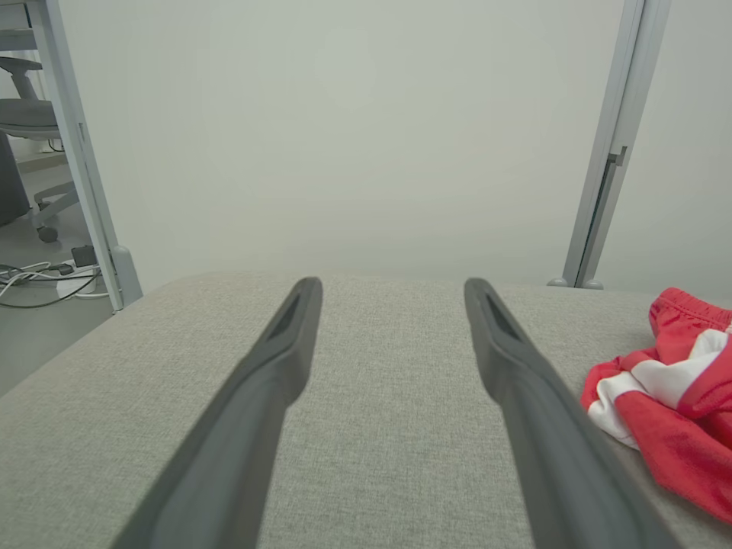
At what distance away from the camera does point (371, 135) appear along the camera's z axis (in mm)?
674

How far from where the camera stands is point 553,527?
52 millimetres

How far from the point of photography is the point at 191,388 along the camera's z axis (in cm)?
30.3

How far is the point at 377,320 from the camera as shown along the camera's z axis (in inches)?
14.81

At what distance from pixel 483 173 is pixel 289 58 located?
39.6 cm

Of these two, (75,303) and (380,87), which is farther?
(75,303)

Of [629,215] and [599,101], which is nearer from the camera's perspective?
[599,101]

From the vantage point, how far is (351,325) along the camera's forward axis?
0.369m

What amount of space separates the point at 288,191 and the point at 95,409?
53.6 centimetres

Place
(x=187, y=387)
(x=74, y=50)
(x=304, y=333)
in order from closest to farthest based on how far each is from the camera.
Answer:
1. (x=304, y=333)
2. (x=187, y=387)
3. (x=74, y=50)

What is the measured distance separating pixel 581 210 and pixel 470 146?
24.5cm

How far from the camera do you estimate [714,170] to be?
57.3 cm

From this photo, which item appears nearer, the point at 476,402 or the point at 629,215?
the point at 476,402

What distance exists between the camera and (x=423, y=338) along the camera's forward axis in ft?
1.121

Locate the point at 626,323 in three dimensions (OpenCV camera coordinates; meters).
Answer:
(0.266, 0.051, 0.353)

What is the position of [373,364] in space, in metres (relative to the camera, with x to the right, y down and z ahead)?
(0.007, 0.075, 0.313)

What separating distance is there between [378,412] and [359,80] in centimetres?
57.0

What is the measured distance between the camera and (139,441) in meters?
0.260

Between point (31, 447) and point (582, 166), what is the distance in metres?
0.771

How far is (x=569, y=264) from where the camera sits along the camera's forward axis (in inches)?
27.76

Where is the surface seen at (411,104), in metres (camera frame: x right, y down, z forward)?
(0.080, -0.296, 0.636)

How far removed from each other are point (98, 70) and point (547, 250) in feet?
3.044

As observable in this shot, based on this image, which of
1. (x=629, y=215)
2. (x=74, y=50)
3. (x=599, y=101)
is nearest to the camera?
(x=599, y=101)
